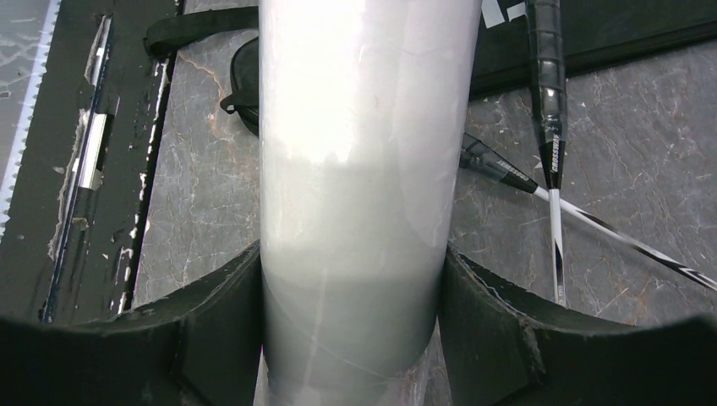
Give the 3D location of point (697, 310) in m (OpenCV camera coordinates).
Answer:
(0.262, 0.082, 0.279)

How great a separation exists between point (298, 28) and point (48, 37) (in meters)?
0.401

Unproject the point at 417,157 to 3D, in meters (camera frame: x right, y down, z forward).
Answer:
(0.015, -0.012, 0.093)

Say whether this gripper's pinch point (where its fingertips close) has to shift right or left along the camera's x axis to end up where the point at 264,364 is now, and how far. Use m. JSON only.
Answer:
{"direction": "left", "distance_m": 0.031}

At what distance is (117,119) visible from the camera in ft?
1.081

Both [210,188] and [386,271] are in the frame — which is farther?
[210,188]

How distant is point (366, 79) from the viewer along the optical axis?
8.5cm

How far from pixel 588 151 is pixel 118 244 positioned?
40.6 centimetres

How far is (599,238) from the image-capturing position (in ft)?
0.961

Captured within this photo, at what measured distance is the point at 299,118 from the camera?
91mm

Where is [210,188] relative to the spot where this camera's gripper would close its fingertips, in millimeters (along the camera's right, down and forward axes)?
(-124, -31, 164)

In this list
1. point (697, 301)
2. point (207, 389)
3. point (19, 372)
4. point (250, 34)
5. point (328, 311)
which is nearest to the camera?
point (19, 372)

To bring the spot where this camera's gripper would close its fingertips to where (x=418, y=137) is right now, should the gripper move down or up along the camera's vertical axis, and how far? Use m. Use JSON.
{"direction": "up", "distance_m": 0.033}

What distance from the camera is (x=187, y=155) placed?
1.053ft

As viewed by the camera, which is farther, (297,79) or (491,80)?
(491,80)

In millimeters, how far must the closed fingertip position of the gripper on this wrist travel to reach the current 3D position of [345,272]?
52

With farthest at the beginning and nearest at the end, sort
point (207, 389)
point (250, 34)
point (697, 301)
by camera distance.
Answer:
point (250, 34) > point (697, 301) > point (207, 389)

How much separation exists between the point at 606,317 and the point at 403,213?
0.272m

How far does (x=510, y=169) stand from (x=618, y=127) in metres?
0.120

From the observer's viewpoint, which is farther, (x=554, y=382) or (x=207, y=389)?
(x=207, y=389)

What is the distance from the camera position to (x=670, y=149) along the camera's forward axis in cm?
30.5

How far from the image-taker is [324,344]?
0.103m

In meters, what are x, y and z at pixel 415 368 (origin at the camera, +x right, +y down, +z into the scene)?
(0.019, 0.052, 0.116)

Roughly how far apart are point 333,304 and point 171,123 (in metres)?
0.297

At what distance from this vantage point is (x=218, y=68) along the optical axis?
33.8 centimetres

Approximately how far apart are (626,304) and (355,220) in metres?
0.292

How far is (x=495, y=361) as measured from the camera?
0.258 feet
